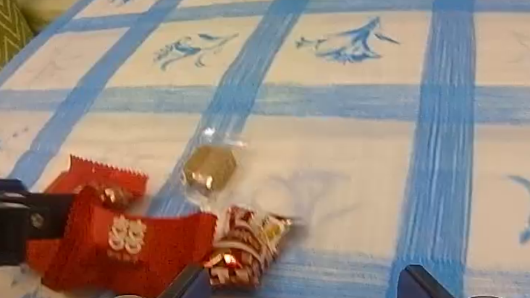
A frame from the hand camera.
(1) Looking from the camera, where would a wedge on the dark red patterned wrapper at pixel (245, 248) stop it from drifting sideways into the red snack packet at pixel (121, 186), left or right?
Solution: left
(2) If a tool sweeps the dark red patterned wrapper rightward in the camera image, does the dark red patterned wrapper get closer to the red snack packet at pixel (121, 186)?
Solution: no
